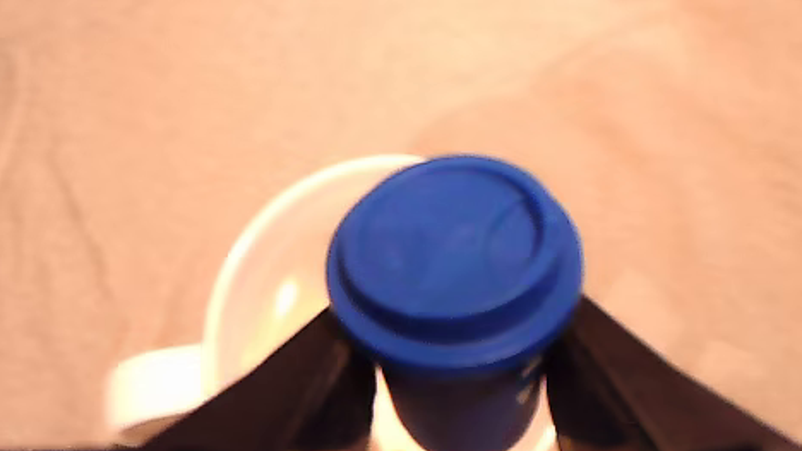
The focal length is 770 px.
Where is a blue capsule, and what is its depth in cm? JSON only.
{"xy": [454, 264], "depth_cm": 10.0}
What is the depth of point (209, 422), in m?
0.08
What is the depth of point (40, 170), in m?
0.26
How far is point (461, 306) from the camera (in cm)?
9.4
